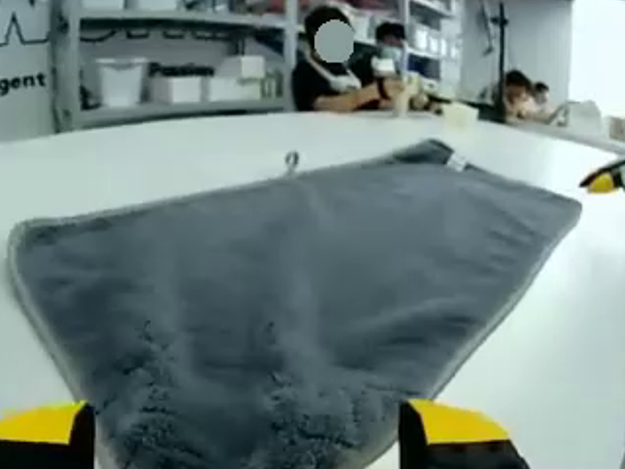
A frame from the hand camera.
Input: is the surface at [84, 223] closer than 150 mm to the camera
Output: No.
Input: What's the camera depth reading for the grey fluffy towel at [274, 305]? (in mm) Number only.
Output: 250
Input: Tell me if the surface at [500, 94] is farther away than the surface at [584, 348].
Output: Yes.
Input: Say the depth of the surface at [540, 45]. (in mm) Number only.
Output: 4885
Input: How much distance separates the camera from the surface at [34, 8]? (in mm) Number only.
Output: 1875
